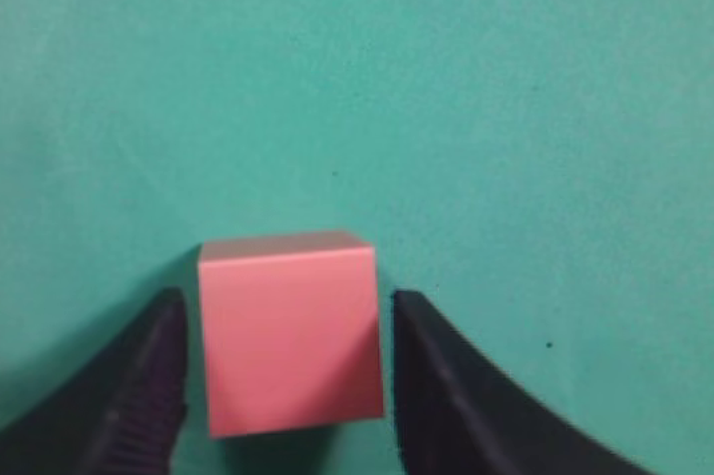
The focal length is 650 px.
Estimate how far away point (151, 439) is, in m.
0.091
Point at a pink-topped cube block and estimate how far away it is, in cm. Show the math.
Location: (290, 331)
Edges: (204, 339), (378, 327)
Size in pixels = √((378 − 204)² + (339 − 327)²) = 174 px
Real size ≈ 3.1 cm
Distance = focal length × real size ÷ size in pixels = 650 × 3.1 ÷ 174 = 11.6 cm
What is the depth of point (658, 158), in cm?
16.2
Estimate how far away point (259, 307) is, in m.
0.114
